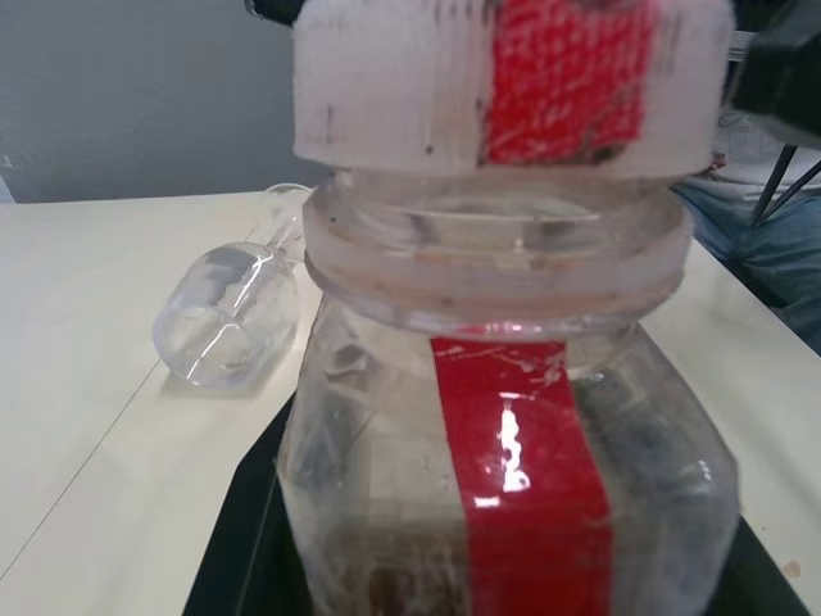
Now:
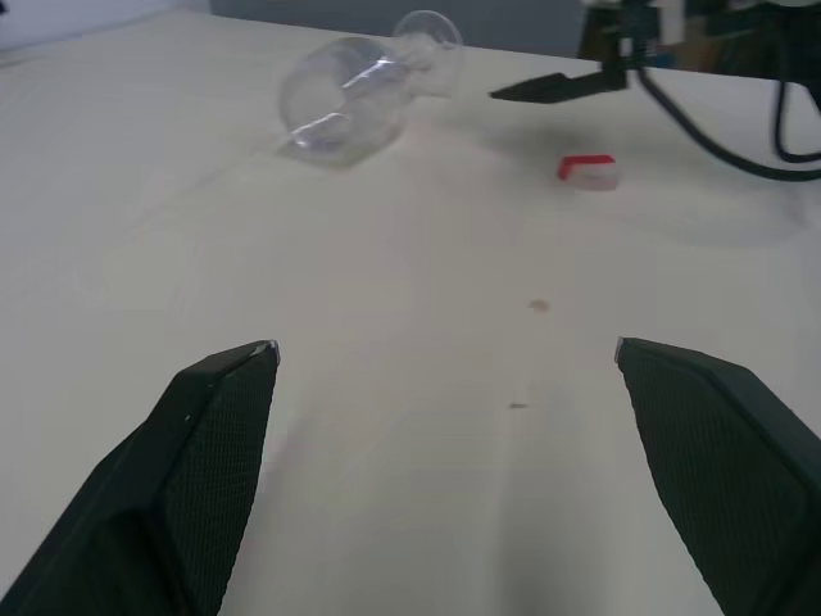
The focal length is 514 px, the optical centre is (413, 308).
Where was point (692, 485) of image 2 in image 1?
on the gripper
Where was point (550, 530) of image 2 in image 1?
out of view
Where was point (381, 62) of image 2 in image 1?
[258, 263]
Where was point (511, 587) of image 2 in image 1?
out of view
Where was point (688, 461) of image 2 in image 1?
on the gripper
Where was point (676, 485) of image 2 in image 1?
on the gripper
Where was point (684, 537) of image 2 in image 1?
on the gripper
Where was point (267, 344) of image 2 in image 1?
on the gripper
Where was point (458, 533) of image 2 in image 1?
out of view
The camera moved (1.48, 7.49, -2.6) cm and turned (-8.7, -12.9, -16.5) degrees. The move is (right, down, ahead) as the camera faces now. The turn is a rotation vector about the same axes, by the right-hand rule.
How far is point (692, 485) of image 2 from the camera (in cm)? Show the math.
In image 1: it moves with the camera, so can't triangulate
Depth by eye ≈ 7.7 cm
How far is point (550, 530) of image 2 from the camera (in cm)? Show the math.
In image 1: out of view, so can't triangulate
Depth by eye ≈ 15.8 cm
